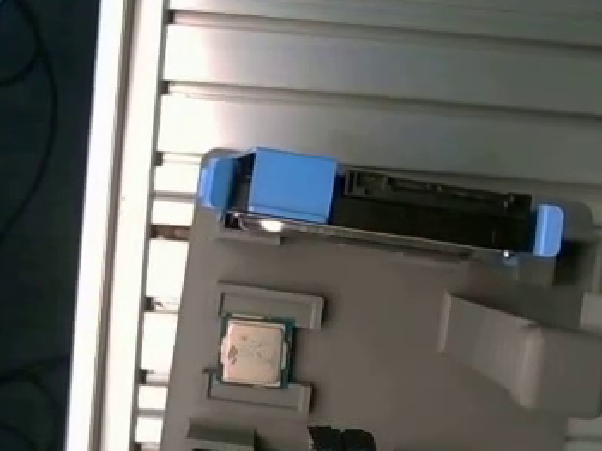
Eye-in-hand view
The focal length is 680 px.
The real-world width of the processor chip is close to 3.5 centimeters.
The camera sees the processor chip at a depth of 35.1 centimeters.
